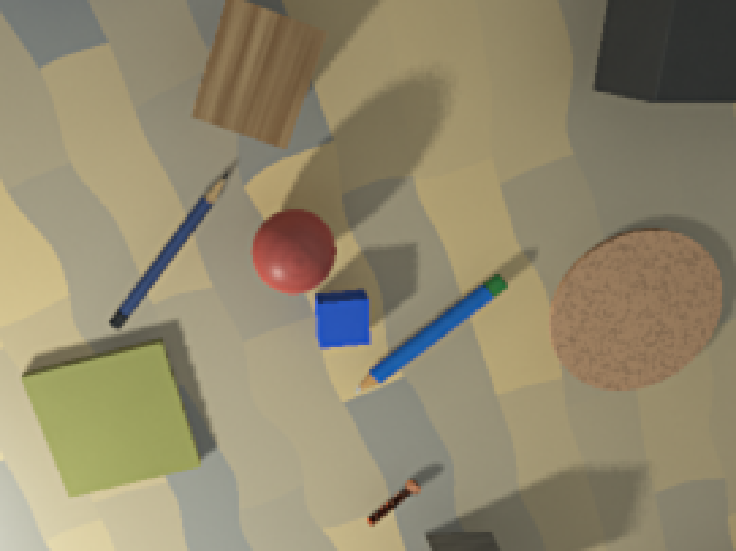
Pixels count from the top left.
In this picture, how far from the camera is the pen at [435, 332], in inches? -> 17 in
Find out if the spot at pixel [240, 90] is farther than 6.1 in from the camera
Write 1 for yes and 0 for no. -> 1
distance from camera to the tile at [112, 419], in inches? -> 17 in
How far do you reckon the pen at [435, 332] is from the ball at [294, 251], in inches? -> 4 in
Which one is more in the foreground, the block at [259, 71] or the pencil at [167, 256]? -> the block
What distance is the ball at [294, 251] from the camera at, in inches? -> 15 in
Depth estimate for the spot at pixel [685, 210], please. Measure in inches. -> 18 in
